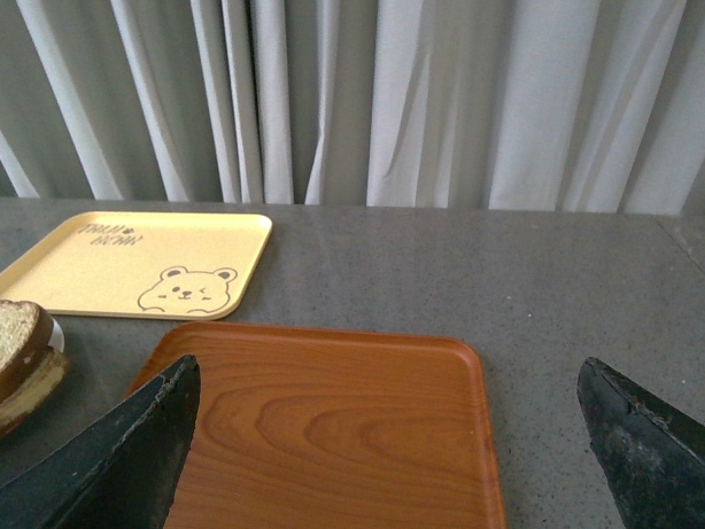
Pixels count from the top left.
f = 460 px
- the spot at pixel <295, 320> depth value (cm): 48.0
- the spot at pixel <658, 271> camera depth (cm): 54.6
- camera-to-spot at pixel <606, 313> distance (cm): 48.3
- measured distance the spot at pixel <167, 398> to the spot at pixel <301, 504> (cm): 27.2
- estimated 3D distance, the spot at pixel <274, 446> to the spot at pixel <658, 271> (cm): 48.9
